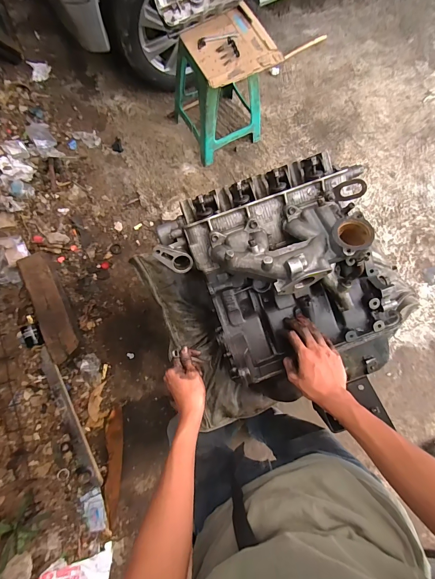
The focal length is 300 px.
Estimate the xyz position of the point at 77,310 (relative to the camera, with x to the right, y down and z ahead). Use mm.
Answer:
(-599, 92, 1287)

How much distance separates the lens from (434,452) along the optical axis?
1118 millimetres

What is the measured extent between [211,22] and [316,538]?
1437 millimetres

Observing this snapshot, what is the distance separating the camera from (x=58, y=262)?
4.243ft

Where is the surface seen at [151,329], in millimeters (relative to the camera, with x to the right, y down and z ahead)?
(-277, 171, 1268)

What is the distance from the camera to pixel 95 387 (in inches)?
47.58

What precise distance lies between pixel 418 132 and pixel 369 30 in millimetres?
661

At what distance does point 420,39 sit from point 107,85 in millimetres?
1674

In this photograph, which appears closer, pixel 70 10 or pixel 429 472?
pixel 429 472

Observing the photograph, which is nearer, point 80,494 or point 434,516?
point 434,516

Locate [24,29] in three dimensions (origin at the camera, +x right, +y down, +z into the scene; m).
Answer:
(-0.967, -1.302, 1.499)

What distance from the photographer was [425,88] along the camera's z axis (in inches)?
60.69

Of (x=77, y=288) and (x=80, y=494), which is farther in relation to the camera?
(x=77, y=288)

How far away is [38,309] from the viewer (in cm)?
119.2

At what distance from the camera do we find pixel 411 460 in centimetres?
37.9

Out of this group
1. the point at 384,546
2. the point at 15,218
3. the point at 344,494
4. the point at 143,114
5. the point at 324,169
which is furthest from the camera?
the point at 143,114

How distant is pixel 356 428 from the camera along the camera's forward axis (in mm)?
446

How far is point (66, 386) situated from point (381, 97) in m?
2.004

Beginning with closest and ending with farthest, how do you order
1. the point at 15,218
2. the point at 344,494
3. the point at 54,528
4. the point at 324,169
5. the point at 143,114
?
the point at 344,494
the point at 324,169
the point at 54,528
the point at 15,218
the point at 143,114

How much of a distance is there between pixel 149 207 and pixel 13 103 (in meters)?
0.821

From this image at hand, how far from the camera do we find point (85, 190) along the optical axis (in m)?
1.396

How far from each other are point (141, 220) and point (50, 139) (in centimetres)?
58.0

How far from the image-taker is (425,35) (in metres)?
1.608
